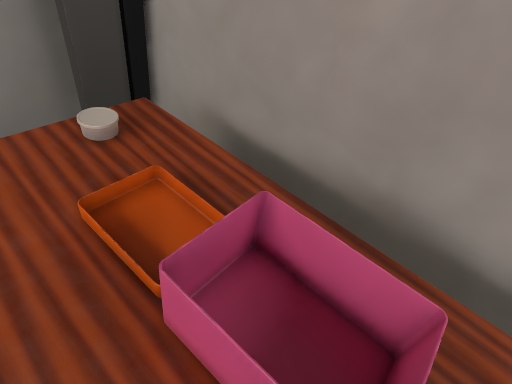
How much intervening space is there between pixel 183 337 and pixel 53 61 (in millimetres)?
1591

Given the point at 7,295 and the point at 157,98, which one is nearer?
the point at 7,295

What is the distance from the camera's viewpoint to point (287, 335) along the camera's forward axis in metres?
0.534

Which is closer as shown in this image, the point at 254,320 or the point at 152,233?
the point at 254,320

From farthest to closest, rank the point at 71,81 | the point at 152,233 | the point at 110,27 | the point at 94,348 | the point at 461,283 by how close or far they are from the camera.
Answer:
the point at 71,81 > the point at 110,27 > the point at 461,283 > the point at 152,233 > the point at 94,348

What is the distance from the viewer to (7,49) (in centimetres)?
134.3

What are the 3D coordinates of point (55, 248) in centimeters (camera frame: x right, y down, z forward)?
(-38.3, 10.8, 59.3)

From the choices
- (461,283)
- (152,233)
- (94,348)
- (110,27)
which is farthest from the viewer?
(110,27)

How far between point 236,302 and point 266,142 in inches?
32.93

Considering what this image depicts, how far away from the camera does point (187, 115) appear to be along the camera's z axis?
155.9 centimetres

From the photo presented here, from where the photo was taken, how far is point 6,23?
1.295 metres

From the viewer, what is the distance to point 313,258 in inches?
22.16

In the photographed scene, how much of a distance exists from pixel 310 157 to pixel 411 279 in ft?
2.016

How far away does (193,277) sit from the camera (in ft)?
1.732

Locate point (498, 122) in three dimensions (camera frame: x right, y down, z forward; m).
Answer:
(0.593, -0.170, 0.759)

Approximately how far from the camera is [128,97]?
62.52 inches

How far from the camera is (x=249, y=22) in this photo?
1088 millimetres

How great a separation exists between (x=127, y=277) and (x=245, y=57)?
91.2 cm

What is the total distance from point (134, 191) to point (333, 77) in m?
0.687

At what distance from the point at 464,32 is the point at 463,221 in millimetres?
514

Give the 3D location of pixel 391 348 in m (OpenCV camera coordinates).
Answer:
(0.234, 0.270, 0.536)

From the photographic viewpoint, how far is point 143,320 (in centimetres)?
51.9

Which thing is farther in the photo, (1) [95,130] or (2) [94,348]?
(1) [95,130]
